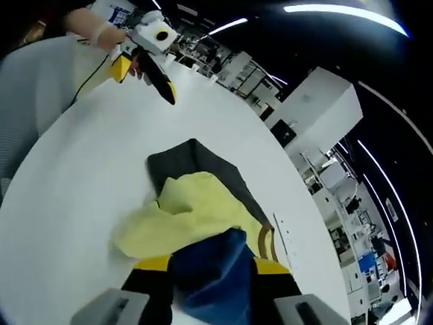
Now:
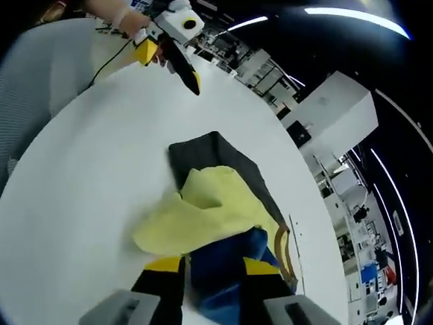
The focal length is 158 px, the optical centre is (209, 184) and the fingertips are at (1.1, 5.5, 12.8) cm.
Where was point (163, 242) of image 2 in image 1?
[144, 247]
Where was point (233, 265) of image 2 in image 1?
[211, 265]
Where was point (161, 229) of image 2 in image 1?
[141, 235]
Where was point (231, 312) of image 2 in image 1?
[215, 310]
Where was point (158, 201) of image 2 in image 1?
[139, 209]
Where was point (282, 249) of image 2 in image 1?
[267, 247]
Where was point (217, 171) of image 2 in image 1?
[195, 178]
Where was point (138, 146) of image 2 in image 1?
[120, 159]
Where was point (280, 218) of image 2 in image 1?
[263, 218]
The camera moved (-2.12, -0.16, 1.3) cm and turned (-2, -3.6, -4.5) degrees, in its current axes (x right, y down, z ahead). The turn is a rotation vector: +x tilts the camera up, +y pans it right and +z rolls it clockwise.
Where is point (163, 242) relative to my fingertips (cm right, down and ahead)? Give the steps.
Same point in image 1: (144, 247)
Lens distortion: too large to triangulate
Estimated depth ≈ 13.4 cm
Right of the camera ≈ -4.2 cm
Down from the camera ≈ 5.4 cm
Offset = (right, down, depth) - fingertips = (-4.2, 5.4, 13.4) - (1.1, 5.5, 12.8) = (-5.3, -0.1, 0.6) cm
Between the fingers? no
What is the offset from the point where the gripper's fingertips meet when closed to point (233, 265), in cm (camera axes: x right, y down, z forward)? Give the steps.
Same point in image 1: (211, 265)
Lens distortion: too large to triangulate
Estimated depth ≈ 15.8 cm
Right of the camera ≈ 2.7 cm
Down from the camera ≈ 9.1 cm
Offset = (right, down, depth) - fingertips = (2.7, 9.1, 15.8) - (1.1, 5.5, 12.8) = (1.6, 3.6, 3.0) cm
Between the fingers? no
